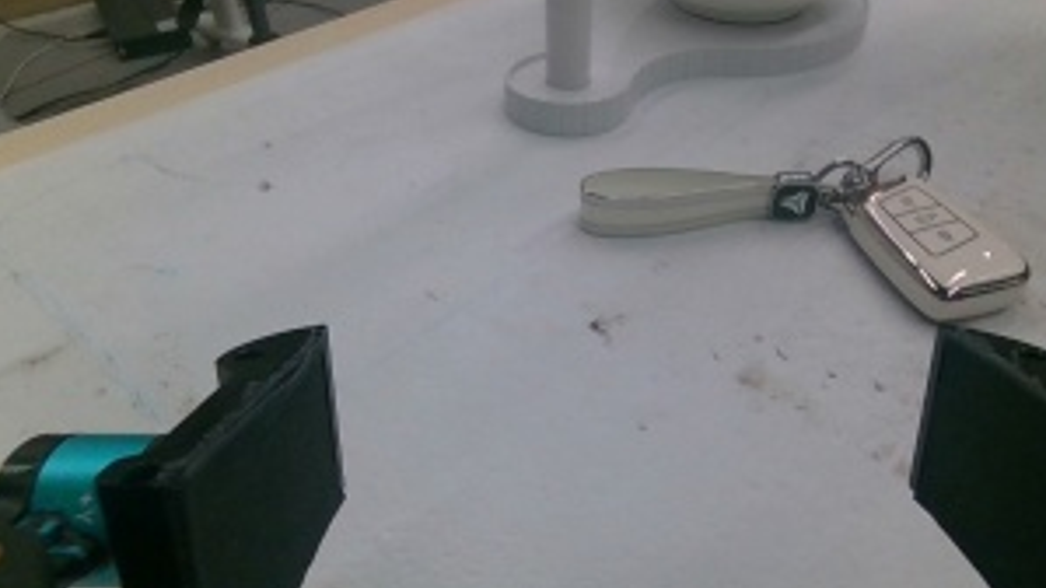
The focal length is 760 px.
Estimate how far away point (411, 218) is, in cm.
29.4
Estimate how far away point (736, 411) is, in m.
0.225
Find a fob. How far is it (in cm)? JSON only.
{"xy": [960, 271], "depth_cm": 24.7}
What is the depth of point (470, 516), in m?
0.198
